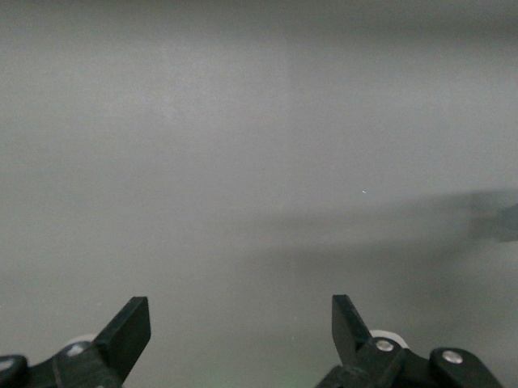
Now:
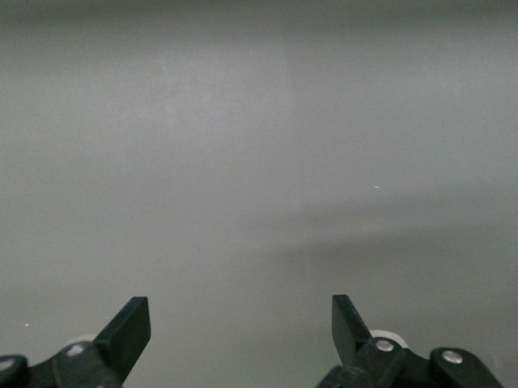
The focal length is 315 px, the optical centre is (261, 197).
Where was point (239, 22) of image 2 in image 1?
[244, 18]
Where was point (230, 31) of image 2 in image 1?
[234, 26]
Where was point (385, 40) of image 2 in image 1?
[383, 51]
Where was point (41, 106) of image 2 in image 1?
[34, 82]
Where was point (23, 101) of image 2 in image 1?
[14, 75]
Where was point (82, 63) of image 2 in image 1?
[81, 43]
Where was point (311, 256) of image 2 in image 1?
[295, 254]
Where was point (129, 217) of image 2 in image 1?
[117, 203]
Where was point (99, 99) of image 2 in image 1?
[96, 81]
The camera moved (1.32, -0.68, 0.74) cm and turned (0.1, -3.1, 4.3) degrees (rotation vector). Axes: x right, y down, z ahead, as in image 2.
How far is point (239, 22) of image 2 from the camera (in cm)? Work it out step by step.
Same point in image 1: (244, 18)
Lens distortion: small
Without the rotation = (244, 18) rotated by (-0.1, 3.1, -4.3) degrees = (248, 20)
Disparity in x = 248 - 239 = 9 px, too small to triangulate
Depth by eye ≈ 51.7 cm
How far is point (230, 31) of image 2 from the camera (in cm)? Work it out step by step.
Same point in image 1: (234, 26)
Lens distortion: small
Without the rotation = (234, 26) rotated by (-0.1, 3.1, -4.3) degrees = (238, 29)
Disparity in x = 238 - 230 = 8 px, too small to triangulate
Depth by eye ≈ 51.9 cm
